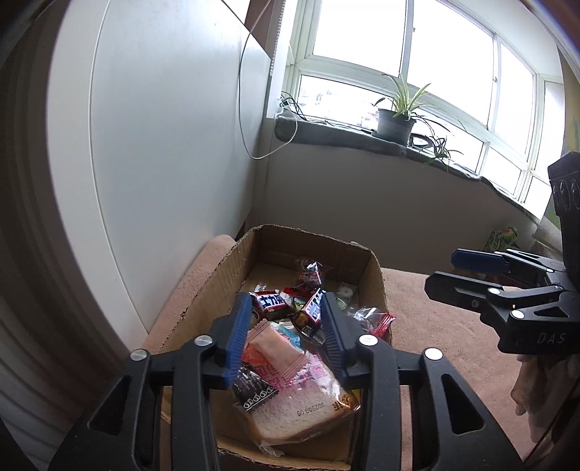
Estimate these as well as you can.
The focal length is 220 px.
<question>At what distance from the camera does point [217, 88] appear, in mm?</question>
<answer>269 mm</answer>
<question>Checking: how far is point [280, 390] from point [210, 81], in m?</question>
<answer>0.361 m</answer>
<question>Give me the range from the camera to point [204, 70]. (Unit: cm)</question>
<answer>21.2 cm</answer>
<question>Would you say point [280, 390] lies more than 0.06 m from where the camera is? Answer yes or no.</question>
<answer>yes</answer>
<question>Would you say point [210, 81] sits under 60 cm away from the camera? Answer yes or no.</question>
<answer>yes</answer>
